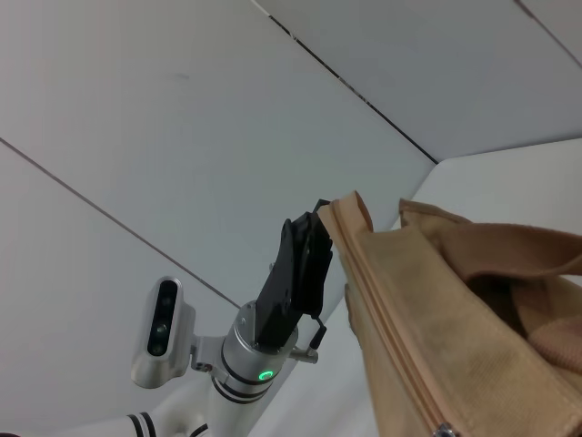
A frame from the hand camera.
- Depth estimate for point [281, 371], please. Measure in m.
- around 0.926 m
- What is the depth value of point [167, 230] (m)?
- around 0.867 m
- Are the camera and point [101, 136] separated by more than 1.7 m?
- no
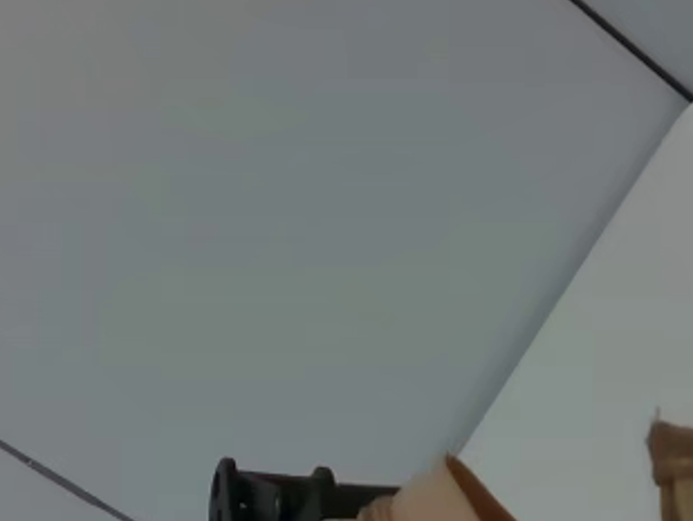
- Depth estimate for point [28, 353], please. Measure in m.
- around 0.757 m
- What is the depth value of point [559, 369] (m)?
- around 0.768 m
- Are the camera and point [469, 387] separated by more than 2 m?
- no
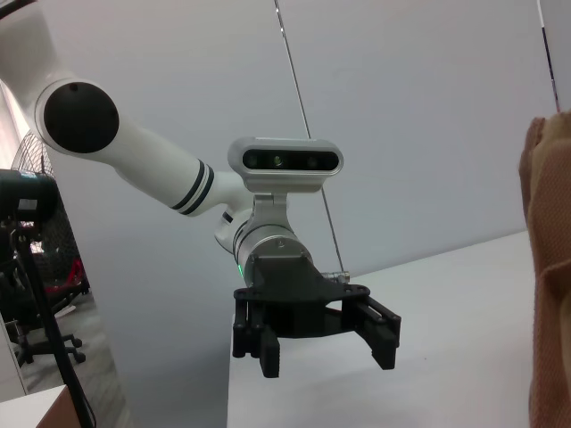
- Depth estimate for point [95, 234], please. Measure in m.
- around 0.843 m
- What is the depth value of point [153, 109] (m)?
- around 0.828 m
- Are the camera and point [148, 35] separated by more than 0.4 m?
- yes
